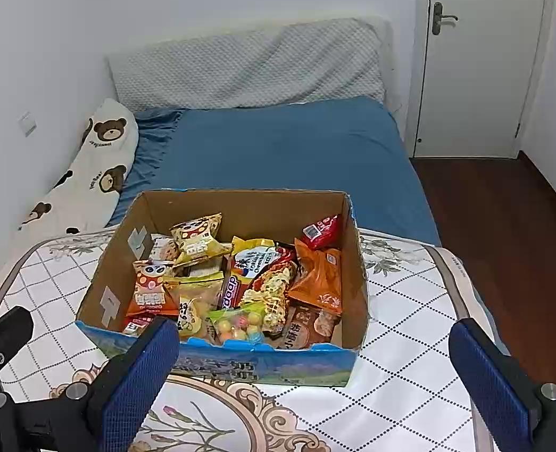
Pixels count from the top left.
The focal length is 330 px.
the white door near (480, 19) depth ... 132.1cm
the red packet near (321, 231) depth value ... 49.8cm
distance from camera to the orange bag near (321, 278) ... 45.7cm
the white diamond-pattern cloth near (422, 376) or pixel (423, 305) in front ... The white diamond-pattern cloth near (422, 376)
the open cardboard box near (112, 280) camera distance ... 42.6cm
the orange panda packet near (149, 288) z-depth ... 43.0cm
